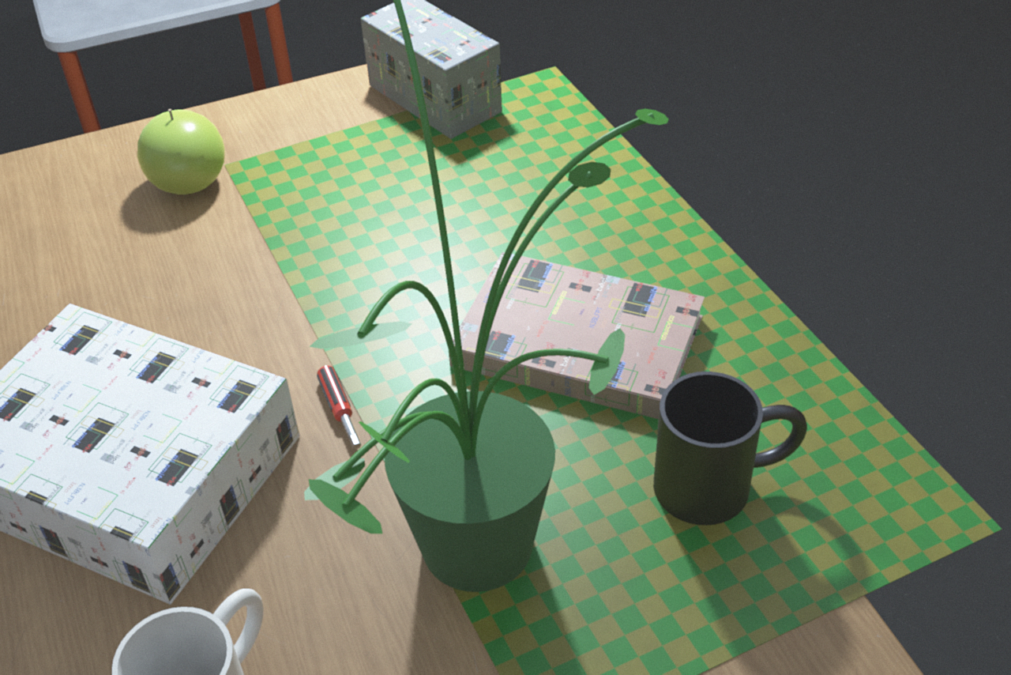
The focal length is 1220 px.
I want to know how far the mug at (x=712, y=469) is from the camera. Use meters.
0.789 m
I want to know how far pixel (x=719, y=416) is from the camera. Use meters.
0.844 m
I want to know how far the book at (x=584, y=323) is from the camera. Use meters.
0.944 m
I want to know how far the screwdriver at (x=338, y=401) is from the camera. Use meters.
0.905 m
